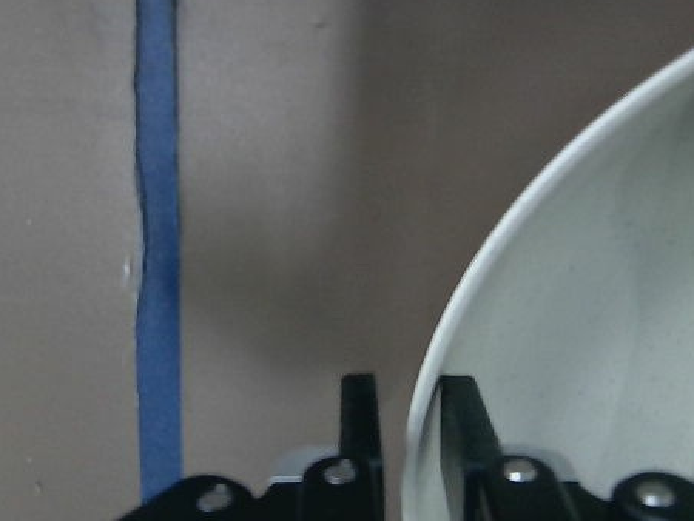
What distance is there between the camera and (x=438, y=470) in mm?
170

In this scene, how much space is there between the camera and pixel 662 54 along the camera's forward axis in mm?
151

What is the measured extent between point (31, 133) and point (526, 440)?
0.443ft

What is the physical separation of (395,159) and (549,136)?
34mm

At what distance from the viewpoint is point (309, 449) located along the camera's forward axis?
0.171 m

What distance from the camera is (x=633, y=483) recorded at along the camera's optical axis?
0.108 m

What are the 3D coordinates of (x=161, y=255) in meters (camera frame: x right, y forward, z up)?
(-0.042, 0.162, 0.001)

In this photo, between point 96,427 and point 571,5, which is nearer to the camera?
point 571,5

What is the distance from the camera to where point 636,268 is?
16.8 centimetres

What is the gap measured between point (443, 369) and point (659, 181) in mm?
65

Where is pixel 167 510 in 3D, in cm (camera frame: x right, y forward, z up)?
(-2.6, 10.4, -3.6)

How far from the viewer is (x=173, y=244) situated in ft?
0.529

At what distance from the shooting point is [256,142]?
15.4 centimetres

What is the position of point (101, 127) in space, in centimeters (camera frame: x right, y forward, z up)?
(-5.1, 15.1, 2.8)

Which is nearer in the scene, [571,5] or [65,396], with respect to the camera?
[571,5]

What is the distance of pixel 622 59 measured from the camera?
151 mm

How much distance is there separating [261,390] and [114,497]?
0.049 metres

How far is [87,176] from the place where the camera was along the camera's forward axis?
0.507 ft

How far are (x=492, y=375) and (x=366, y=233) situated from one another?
0.047 metres

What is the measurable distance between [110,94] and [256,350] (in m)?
0.066
